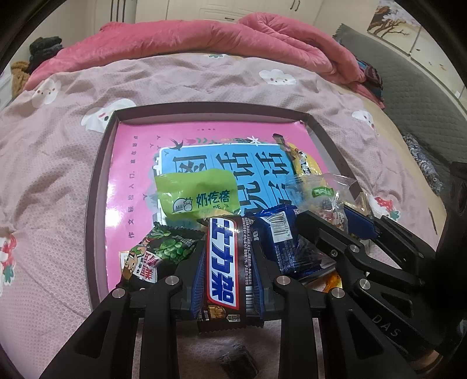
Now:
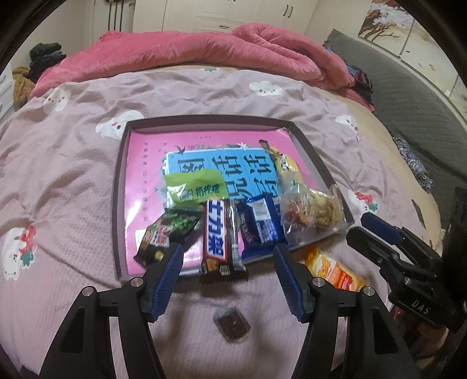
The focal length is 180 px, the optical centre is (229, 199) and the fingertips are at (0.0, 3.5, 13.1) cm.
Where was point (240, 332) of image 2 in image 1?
[249, 377]
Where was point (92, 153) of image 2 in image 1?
[72, 150]
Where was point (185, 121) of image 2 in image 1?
[184, 109]
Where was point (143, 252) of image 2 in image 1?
[126, 282]
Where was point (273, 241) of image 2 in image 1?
[295, 268]
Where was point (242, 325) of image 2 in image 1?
[251, 370]
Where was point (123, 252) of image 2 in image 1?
[104, 278]
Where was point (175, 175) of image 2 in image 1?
[170, 177]
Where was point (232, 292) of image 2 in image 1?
[240, 333]
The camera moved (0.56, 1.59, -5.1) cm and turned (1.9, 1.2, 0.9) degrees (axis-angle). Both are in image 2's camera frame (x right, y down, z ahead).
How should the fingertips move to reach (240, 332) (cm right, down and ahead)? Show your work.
Match in image 1: (249, 377)
Lens distortion: too large to triangulate
Depth by eye ≈ 13.5 cm
Right of the camera ≈ 1.0 cm
Down from the camera ≈ 12.4 cm
Offset = (right, down, depth) - fingertips = (1.0, 12.4, 13.5) - (0.0, 3.5, 13.1) = (1.0, 8.9, 0.4) cm
Between the fingers? no
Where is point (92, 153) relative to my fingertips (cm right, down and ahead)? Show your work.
Match in image 1: (72, 150)
Lens distortion: too large to triangulate
Depth by eye ≈ 19.9 cm
Right of the camera ≈ -20.0 cm
Down from the camera ≈ -6.7 cm
Offset = (right, down, depth) - fingertips = (-20.0, -6.7, 19.9) - (0.0, 3.5, 13.1) = (-20.0, -10.2, 6.8) cm
Between the fingers? no
